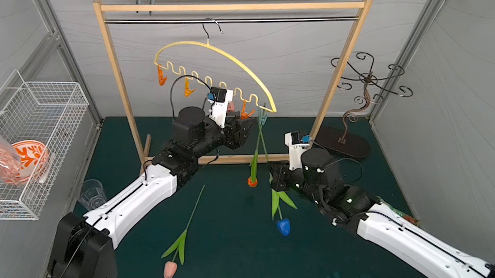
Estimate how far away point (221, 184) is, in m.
1.034
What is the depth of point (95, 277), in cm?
43.0
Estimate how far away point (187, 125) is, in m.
0.586
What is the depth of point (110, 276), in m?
0.470
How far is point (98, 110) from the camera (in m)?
1.234
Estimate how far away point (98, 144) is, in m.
1.166
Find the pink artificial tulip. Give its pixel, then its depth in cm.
(170, 269), 81.9 cm
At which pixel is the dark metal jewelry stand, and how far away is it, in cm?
(342, 140), 113.8 cm
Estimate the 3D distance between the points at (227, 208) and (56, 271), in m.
0.581
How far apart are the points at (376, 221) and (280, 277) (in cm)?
41.2
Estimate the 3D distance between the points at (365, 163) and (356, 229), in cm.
62.6
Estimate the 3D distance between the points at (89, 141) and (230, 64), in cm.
79.7
